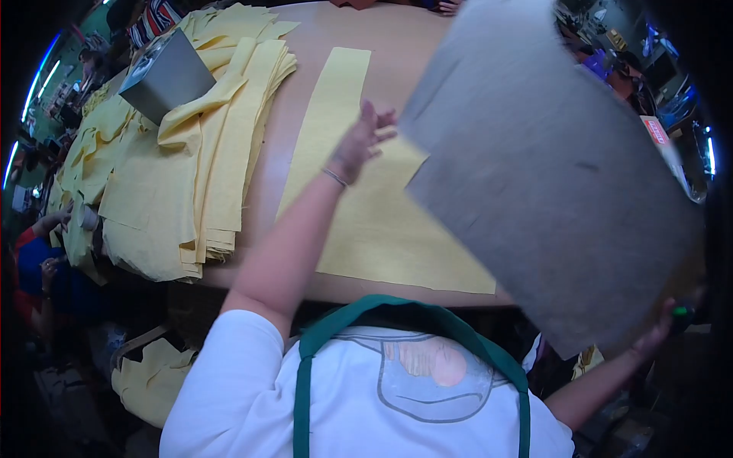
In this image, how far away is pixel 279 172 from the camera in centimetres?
40.3

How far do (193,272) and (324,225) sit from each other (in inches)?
10.46

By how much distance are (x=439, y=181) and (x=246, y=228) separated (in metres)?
0.325

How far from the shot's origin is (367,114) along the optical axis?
0.825 feet

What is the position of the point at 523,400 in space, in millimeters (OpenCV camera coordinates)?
(148, 155, 138)

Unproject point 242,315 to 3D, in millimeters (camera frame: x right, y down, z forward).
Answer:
(-122, 82, 203)

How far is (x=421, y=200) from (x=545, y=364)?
1.839 feet

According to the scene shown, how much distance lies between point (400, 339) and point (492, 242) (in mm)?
156

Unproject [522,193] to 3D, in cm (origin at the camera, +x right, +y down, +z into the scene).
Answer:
(16.5, -4.3, 20.2)

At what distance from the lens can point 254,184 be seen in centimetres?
39.9

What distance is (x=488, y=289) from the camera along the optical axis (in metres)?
0.368

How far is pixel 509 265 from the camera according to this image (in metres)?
0.239

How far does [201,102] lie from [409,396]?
21.35 inches

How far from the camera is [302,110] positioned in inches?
16.69

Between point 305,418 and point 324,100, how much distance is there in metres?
0.509

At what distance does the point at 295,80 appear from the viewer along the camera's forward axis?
0.438 m

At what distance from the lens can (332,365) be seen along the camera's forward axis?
6.06 inches

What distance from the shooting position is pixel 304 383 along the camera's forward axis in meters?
0.139
